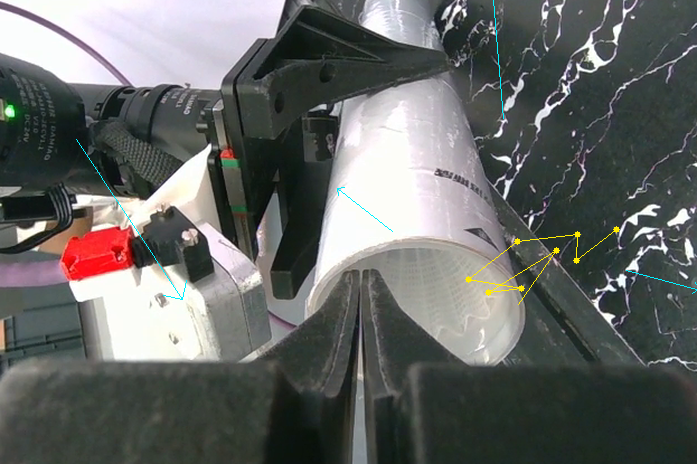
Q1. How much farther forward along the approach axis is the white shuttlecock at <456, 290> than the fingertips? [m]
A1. 0.01 m

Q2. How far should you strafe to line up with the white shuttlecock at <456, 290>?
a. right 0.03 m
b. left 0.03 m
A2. a.

